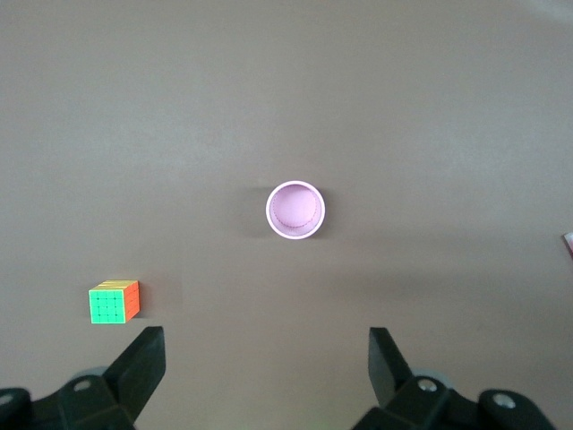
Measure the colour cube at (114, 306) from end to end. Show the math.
True span ≈ 7.4 cm
Edge pixels: (114, 280), (114, 322)
Span in pixels = 322 − 280 = 42 px
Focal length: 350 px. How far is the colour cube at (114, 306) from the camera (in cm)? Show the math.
Distance from the camera = focal length × true span ÷ span in pixels = 350 × 7.4 ÷ 42 = 61.7 cm
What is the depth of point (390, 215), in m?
0.628
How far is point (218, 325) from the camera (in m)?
0.650
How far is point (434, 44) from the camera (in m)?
0.595
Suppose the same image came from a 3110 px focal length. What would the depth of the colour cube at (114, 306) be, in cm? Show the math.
Distance from the camera = focal length × true span ÷ span in pixels = 3110 × 7.4 ÷ 42 = 548.0 cm
